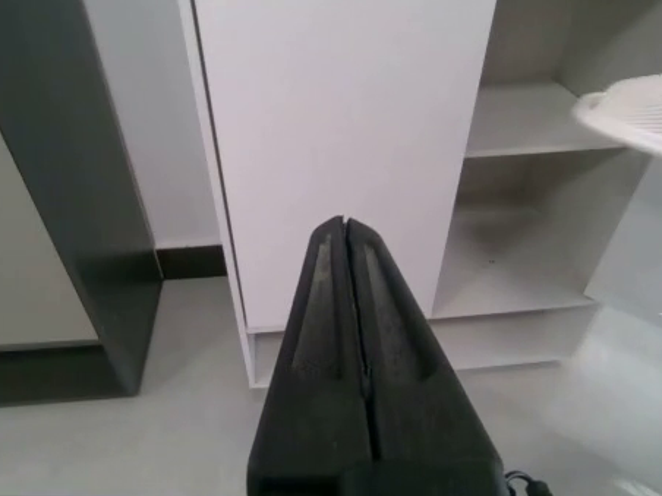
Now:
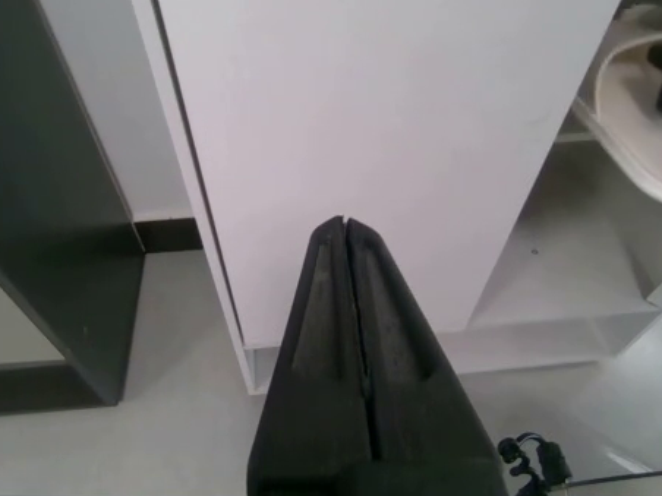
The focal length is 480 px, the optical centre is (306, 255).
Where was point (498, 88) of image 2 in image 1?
[422, 99]
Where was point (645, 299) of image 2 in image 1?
[582, 294]
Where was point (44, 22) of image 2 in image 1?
[103, 83]
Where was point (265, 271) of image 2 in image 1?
[265, 252]
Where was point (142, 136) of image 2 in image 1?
[169, 174]
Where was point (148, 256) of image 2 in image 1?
[165, 283]
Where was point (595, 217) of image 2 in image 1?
[540, 235]
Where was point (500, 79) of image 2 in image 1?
[422, 93]
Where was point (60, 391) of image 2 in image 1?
[86, 383]
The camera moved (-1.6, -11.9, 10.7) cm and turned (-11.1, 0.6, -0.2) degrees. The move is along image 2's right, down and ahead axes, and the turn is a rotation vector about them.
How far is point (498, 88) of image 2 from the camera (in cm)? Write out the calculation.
Same point in image 1: (422, 99)
Lens distortion: small
With the camera's turn undone = (422, 99) rotated by (11.1, -0.6, 0.2) degrees = (427, -11)
Disparity in y = -11 − 88 = -99 px
Pixels from centre = -11 − 255 = -266 px
Depth = (focal length × move down − pixels from centre × move ahead) ÷ disparity = (480 × (-11.9) − (-266) × 10.7) ÷ (-99) = (-5712 − (-2846.2)) ÷ (-99) = -2865.8 ÷ (-99) = 28.9 cm
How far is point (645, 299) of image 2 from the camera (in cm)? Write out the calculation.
Same point in image 1: (582, 294)
Lens distortion: small
With the camera's turn undone = (582, 294) rotated by (11.1, -0.6, 0.2) degrees = (576, 202)
Disparity in y = 202 − 299 = -97 px
Pixels from centre = 202 − 255 = -53 px
Depth = (focal length × move down − pixels from centre × move ahead) ÷ disparity = (480 × (-11.9) − (-53) × 10.7) ÷ (-97) = (-5712 − (-567.1)) ÷ (-97) = -5144.9 ÷ (-97) = 53.0 cm
